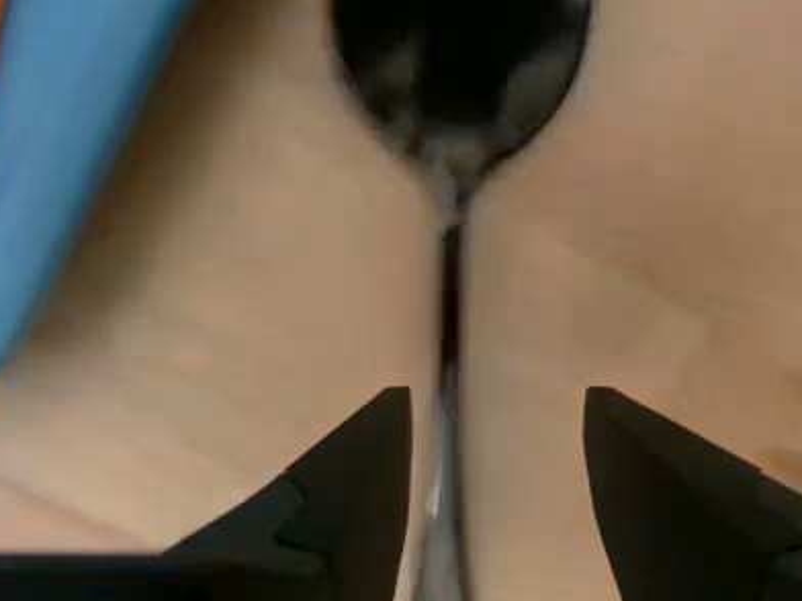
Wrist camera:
vertical offset, wrist-cam image, gripper line to the spoon at <463, 3>
(in millimetres)
Answer:
up by 63
what's the forward distance to the spoon at <463, 3> from the fingertips along the tool axis
(in millimetres) Digits only.
Answer:
16
How far is the spoon at <463, 3> laterally from where the fingertips are (millimetres)?
Answer:
left by 7
